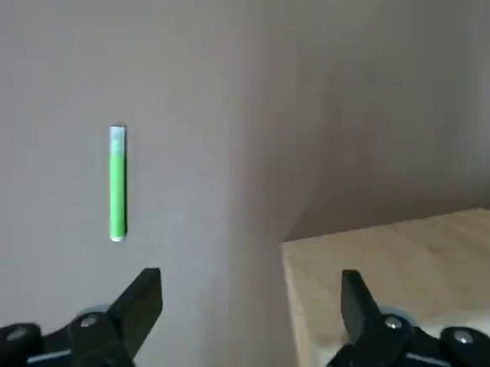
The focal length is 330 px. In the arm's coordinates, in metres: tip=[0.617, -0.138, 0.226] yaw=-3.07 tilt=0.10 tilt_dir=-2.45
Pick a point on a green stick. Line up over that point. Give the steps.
Green stick: at (118, 183)
Where the gripper would land: (251, 200)
Error right in the picture ≈ -0.149 m
Error up in the picture ≈ 0.022 m
Picture right, in the arm's axes = (cos(yaw), sin(yaw)) = (cos(-3.07), sin(-3.07)) = (-0.997, -0.072)
Picture up, in the arm's axes = (-sin(yaw), cos(yaw)) = (0.072, -0.997)
Move = error right × picture right + error up × picture up = -0.149 × (-0.997, -0.072) + 0.022 × (0.072, -0.997) = (0.150, -0.011) m
Target = tip + move = (0.617, -0.138) + (0.150, -0.011) = (0.767, -0.149) m
Length of the move = √(0.150² + (-0.011)²) = 0.150 m
Lined up before the move (within 0.02 m)? 0.150 ≥ 0.02, so no
